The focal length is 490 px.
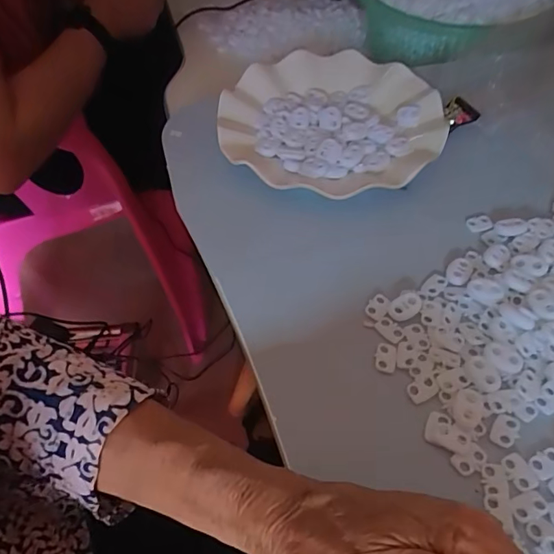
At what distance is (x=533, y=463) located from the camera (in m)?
0.252

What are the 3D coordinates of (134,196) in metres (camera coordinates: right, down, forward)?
(-0.244, -0.138, 0.838)

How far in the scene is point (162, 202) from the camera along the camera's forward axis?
2.817 feet

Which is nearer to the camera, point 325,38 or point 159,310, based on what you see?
point 325,38

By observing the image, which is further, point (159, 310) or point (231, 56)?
point (159, 310)

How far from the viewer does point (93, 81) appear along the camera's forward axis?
67.6 cm

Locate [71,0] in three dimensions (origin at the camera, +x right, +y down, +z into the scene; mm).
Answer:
(-281, -379, 671)

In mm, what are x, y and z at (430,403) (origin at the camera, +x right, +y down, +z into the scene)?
(86, 71, 273)

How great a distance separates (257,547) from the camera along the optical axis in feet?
0.668

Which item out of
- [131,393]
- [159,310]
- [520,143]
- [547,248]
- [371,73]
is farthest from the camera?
[159,310]

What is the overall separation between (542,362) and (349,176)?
0.609 ft

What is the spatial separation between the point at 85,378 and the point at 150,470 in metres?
0.065

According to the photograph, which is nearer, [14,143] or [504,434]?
[504,434]

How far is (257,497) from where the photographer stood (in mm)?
202

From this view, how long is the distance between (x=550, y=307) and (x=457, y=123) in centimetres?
18.6

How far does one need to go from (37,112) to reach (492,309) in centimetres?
62.9

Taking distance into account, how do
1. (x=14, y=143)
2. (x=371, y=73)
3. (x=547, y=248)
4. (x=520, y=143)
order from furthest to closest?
(x=14, y=143) > (x=371, y=73) > (x=520, y=143) > (x=547, y=248)

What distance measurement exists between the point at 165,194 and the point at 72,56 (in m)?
0.264

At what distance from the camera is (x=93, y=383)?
261 millimetres

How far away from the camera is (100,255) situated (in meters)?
1.465

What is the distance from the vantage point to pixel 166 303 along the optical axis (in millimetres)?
1550

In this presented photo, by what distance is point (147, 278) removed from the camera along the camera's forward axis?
58.88 inches
